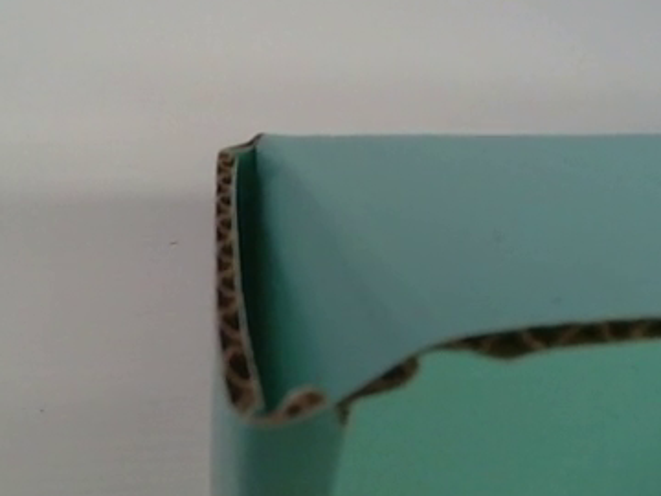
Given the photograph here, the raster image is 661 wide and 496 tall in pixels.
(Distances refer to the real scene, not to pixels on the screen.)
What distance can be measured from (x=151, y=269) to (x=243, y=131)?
78mm

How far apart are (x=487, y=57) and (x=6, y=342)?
0.263 metres

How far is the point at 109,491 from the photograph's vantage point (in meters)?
0.194

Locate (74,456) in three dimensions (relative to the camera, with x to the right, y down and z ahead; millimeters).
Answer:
(-74, 60, 197)

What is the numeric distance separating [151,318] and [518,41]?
0.248 meters

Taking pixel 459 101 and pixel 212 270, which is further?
pixel 459 101

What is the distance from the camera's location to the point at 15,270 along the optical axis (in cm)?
22.8

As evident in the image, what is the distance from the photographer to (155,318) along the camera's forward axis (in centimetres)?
23.1

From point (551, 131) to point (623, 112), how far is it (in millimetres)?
47

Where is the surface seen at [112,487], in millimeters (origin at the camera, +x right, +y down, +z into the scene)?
(-62, 68, 195)

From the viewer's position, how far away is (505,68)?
14.33 inches

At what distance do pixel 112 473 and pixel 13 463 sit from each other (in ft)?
0.092

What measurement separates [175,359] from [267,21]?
0.600ft

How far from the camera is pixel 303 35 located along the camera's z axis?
34.0cm

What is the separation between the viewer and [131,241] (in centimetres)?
24.7

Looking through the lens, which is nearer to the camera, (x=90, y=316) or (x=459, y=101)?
(x=90, y=316)

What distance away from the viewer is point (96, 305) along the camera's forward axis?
228mm

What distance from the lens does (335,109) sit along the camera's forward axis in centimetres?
31.6

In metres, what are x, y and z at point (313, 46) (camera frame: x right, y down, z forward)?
(-0.009, -0.092, 0.337)

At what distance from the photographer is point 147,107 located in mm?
288
